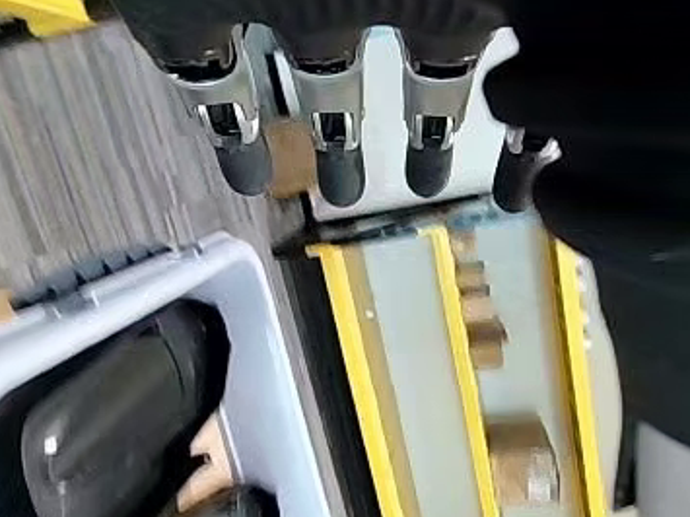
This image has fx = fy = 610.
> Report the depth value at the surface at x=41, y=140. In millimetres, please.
1003 millimetres
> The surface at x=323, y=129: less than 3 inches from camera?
nope
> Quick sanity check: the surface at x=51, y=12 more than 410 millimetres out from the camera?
yep
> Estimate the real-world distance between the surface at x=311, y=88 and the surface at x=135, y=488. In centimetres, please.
39 centimetres
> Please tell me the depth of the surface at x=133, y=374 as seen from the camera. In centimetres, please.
47 centimetres
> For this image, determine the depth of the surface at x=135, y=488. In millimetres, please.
445 millimetres
